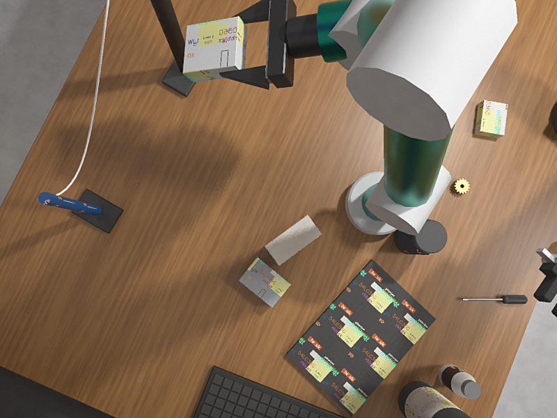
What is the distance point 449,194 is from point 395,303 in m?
0.245

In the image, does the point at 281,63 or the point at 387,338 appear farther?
the point at 387,338

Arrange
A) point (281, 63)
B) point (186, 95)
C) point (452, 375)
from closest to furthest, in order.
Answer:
point (281, 63) < point (452, 375) < point (186, 95)

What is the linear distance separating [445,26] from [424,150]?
16.1 centimetres

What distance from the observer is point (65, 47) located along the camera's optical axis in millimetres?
1795

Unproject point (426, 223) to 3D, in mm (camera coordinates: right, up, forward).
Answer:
(255, -26, 794)

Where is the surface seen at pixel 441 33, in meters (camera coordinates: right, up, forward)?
(0.114, 0.122, 0.321)

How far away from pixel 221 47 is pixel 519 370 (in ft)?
5.737

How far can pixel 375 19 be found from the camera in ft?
1.417

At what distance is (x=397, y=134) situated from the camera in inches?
17.63

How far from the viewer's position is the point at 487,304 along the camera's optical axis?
0.906 meters

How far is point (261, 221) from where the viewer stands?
89.8 cm

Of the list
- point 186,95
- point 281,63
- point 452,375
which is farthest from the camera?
point 186,95

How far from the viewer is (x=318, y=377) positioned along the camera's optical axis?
2.841 feet

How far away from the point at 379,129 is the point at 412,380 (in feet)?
1.621

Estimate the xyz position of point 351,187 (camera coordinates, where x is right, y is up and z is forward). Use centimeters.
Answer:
(14.0, 4.1, 88.7)

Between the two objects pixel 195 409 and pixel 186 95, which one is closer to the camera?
pixel 195 409

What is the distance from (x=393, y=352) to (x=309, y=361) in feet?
0.528

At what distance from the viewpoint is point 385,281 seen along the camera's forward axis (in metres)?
0.889

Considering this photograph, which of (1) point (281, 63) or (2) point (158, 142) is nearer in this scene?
(1) point (281, 63)

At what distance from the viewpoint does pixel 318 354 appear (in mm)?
870

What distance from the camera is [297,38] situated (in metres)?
0.571

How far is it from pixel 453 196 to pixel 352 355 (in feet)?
1.219
